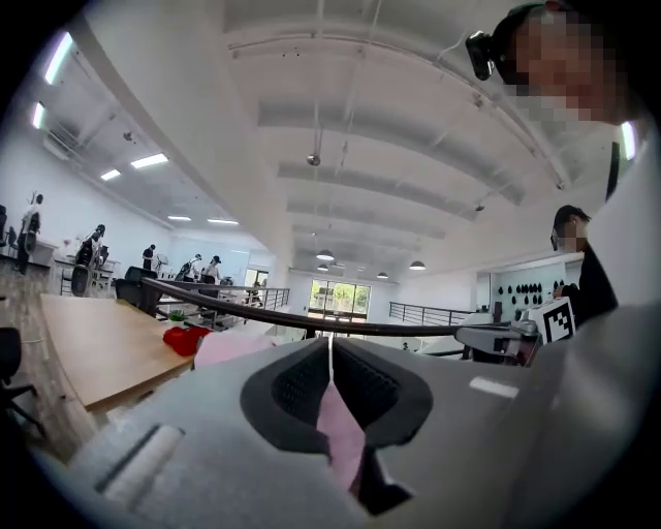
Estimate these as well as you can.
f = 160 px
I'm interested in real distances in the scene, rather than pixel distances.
**I'm wondering how far pixel (303, 286) is from pixel (223, 143).**
5.84 meters

**I'm wondering how far pixel (440, 297) is from pixel (380, 165).**
5.14 meters

**I'm wondering how far pixel (374, 182) is from pixel (274, 149).**
2.45 meters

